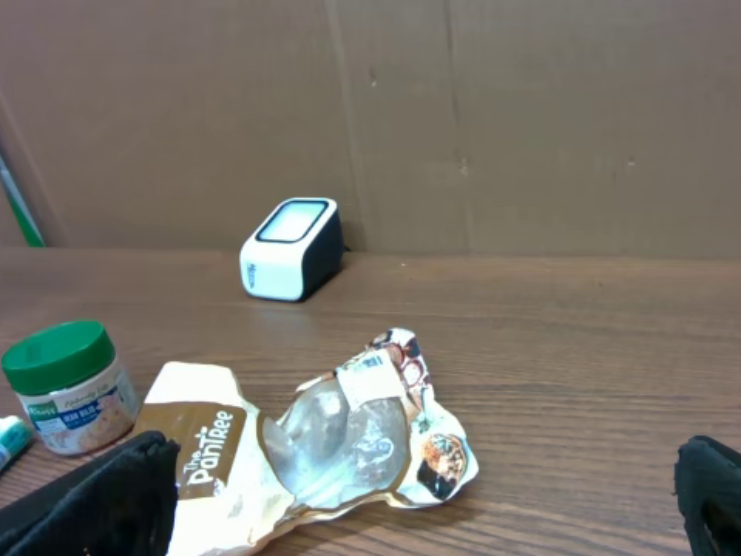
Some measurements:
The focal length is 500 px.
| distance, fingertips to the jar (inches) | 14.6 |
